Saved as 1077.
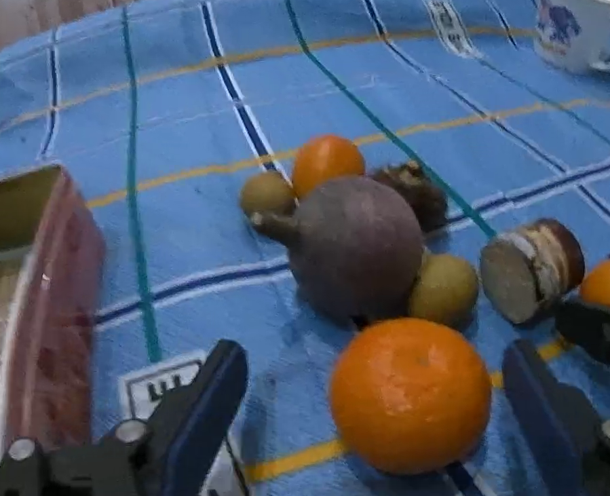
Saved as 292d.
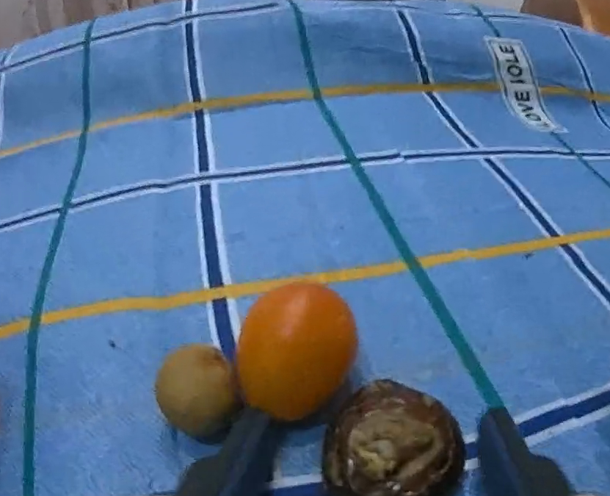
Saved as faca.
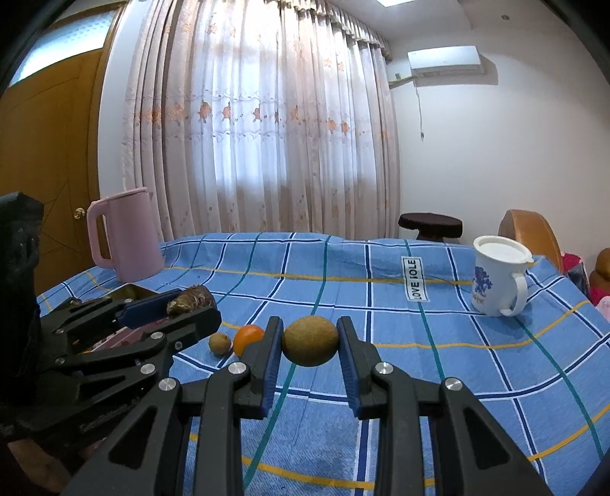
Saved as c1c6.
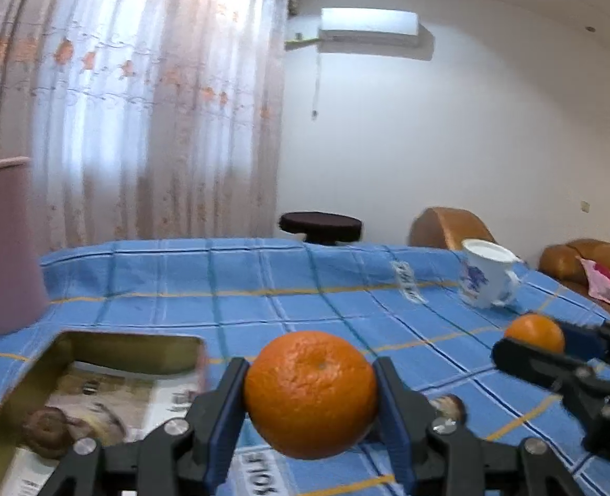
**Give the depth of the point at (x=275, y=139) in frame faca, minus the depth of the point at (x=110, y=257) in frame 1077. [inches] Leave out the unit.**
44.9

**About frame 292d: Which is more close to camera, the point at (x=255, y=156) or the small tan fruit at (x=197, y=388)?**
small tan fruit at (x=197, y=388)

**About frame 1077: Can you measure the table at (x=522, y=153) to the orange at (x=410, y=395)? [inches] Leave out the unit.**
7.5

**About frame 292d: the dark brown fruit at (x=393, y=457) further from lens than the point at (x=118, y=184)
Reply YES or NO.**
NO.

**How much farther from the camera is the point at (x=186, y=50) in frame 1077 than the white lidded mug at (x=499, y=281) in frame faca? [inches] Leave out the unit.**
3.7

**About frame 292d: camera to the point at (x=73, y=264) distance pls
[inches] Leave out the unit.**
7.2

